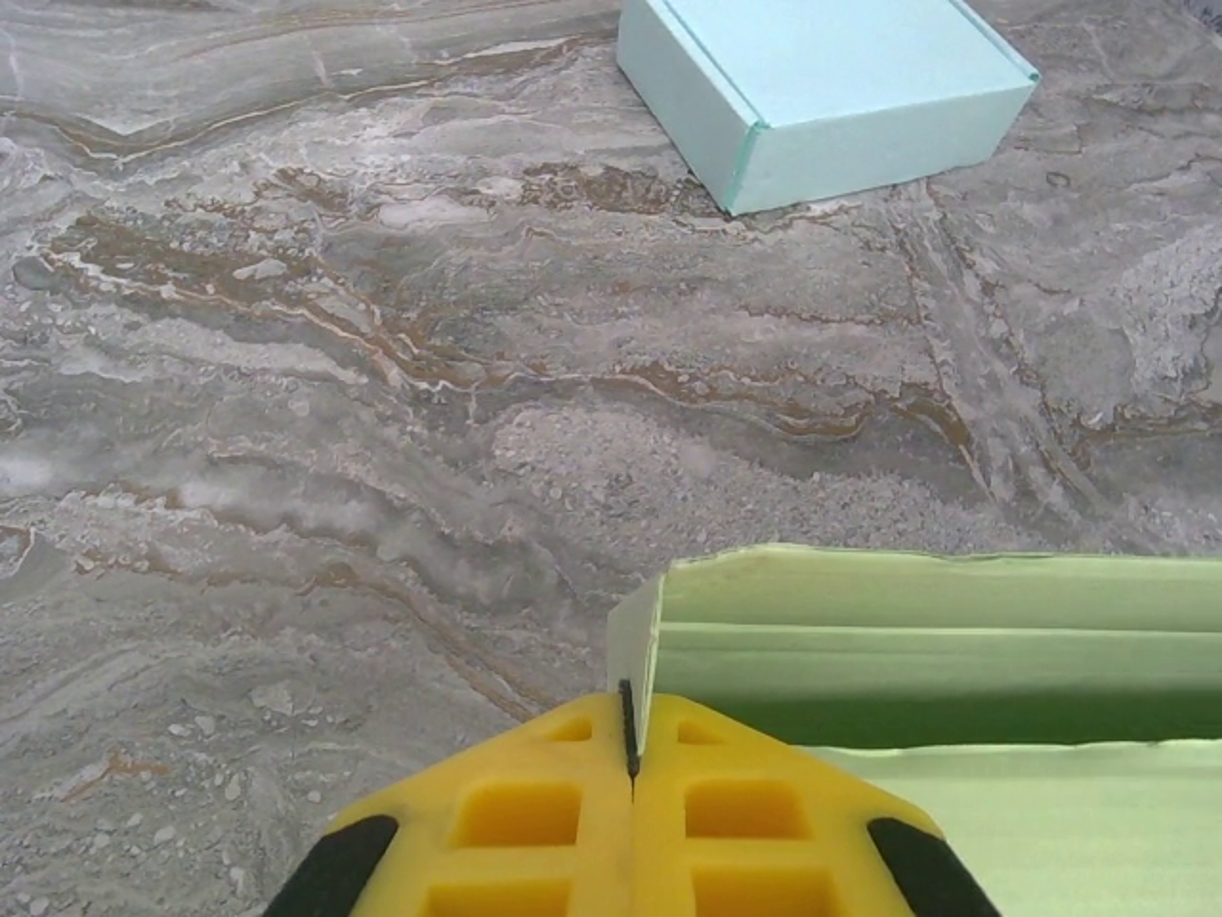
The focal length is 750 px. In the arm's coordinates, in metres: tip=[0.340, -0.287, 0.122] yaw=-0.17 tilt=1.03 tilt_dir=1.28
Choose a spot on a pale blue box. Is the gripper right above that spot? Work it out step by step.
Pale blue box: at (787, 100)
Where the gripper would land: (551, 838)
Gap right in the picture ≈ 0.071 m
Gap up in the picture ≈ 0.243 m
Picture right, in the arm's axes = (cos(yaw), sin(yaw)) = (cos(-0.17), sin(-0.17)) = (0.986, -0.169)
Picture up, in the arm's axes = (-sin(yaw), cos(yaw)) = (0.169, 0.986)
Move = gap right · picture right + gap up · picture up = 0.071 · (0.986, -0.169) + 0.243 · (0.169, 0.986) = (0.111, 0.228) m
Target = tip + move = (0.340, -0.287) + (0.111, 0.228) = (0.451, -0.059) m
Length of the move = √(0.111² + 0.228²) = 0.254 m
Lined up (within 0.02 m)? 0.254 ≥ 0.02, so no
